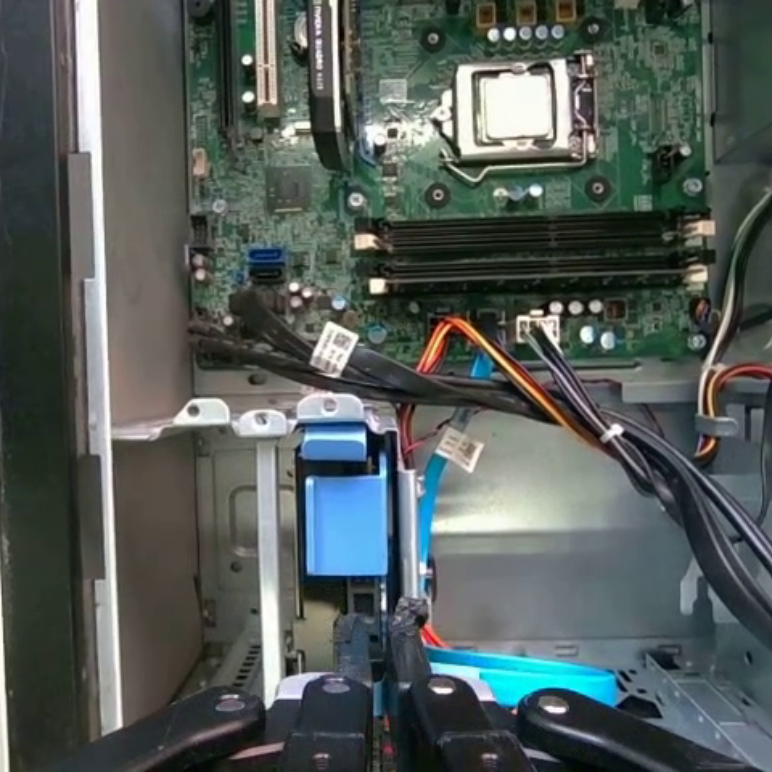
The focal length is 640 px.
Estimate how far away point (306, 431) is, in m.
0.17
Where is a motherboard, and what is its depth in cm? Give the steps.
Position in the image: (410, 161)
Endpoints: (190, 180), (706, 180)
Span in pixels = 706 - 190 = 516 px
Actual span ≈ 24.5 cm
Distance from the camera = focal length · actual span / span in pixels = 640 · 24.5 / 516 = 30.4 cm
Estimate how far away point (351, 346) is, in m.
0.23
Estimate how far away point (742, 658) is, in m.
0.28
